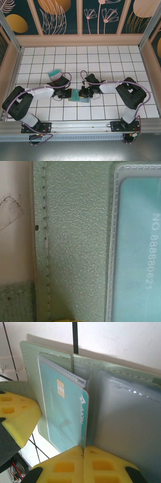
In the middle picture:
Prompt: What distance separates the surface at (x=22, y=188) from the surface at (x=56, y=161)?
Response: 0.013 metres.

Prompt: Depth reading at the surface at (x=56, y=161)?
Response: 0.080 metres.

Prompt: Work out how far the surface at (x=135, y=278) is from the camera's viewpoint.
Response: 0.096 metres.

Prompt: How far away does the surface at (x=22, y=188) sit from the point where this was shot?
Response: 0.080 metres.

